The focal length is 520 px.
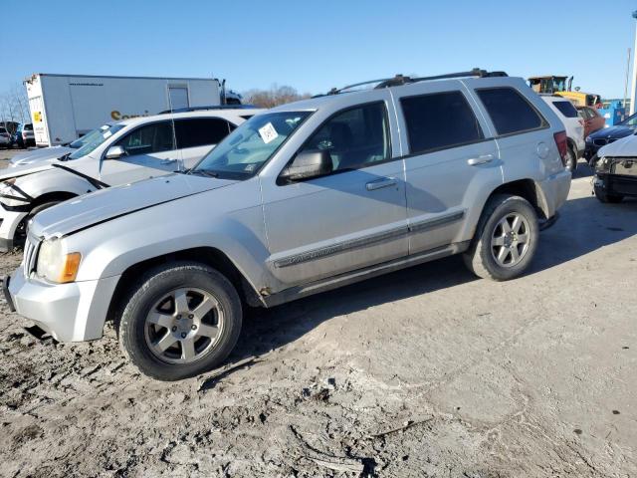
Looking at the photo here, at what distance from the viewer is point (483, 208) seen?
15.8 feet

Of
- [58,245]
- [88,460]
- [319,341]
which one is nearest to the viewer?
[88,460]

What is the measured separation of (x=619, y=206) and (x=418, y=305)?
5.45 metres

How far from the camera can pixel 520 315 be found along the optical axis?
4301 millimetres

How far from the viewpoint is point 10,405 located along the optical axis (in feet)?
11.1

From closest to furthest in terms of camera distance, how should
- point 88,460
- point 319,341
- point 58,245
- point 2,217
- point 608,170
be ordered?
point 88,460
point 58,245
point 319,341
point 2,217
point 608,170

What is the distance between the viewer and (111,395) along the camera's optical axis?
3.45m

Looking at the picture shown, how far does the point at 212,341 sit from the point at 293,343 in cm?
70

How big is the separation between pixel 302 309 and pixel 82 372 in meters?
1.86

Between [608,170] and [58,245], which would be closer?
[58,245]

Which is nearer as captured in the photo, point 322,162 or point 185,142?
point 322,162

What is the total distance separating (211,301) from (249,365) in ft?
1.84

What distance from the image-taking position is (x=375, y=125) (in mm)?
4363

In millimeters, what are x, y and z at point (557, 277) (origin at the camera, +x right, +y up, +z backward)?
(2370, -379, -5148)

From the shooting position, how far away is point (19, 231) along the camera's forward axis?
21.8ft

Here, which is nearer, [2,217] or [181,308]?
[181,308]

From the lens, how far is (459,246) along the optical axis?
15.7 ft

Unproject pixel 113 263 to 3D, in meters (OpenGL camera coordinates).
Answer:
(-1.29, -0.15, -3.29)

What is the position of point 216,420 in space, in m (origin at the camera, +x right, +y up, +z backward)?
(-0.61, -1.08, -3.10)

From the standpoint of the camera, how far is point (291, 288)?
3951 mm

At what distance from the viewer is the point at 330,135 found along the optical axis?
4141 millimetres

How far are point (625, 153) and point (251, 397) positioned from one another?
6991mm

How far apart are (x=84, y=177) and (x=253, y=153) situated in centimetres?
417
